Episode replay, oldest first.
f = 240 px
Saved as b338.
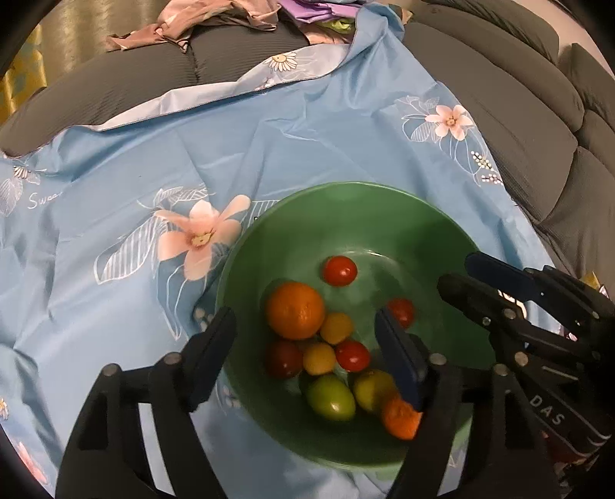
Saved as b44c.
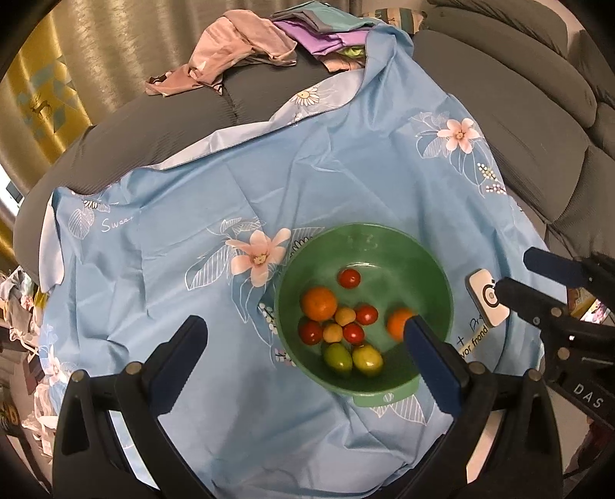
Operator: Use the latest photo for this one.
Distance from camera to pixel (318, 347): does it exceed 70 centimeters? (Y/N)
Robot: N
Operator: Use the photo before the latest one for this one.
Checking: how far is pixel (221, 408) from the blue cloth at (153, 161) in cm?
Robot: The 3D distance between pixel (221, 408) and the blue cloth at (153, 161) comes to 33.3 centimeters.
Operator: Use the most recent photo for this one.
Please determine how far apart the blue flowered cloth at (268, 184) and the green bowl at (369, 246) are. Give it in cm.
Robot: The actual distance between the blue flowered cloth at (268, 184) and the green bowl at (369, 246) is close to 23.5 centimeters.
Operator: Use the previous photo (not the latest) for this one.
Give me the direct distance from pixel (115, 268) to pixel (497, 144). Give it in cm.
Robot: The vector from pixel (115, 268) to pixel (497, 144) has a length of 74.6 centimeters.
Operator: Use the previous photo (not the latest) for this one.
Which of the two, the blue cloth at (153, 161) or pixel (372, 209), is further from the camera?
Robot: Of the blue cloth at (153, 161) and pixel (372, 209), the one sitting further away is the blue cloth at (153, 161).
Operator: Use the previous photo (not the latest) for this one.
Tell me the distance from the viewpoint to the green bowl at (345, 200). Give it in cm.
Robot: The z-distance from the camera to the green bowl at (345, 200) is 19.1 centimeters.
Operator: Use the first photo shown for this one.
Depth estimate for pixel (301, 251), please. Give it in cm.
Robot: The image puts pixel (301, 251) at a depth of 19.7 centimeters.
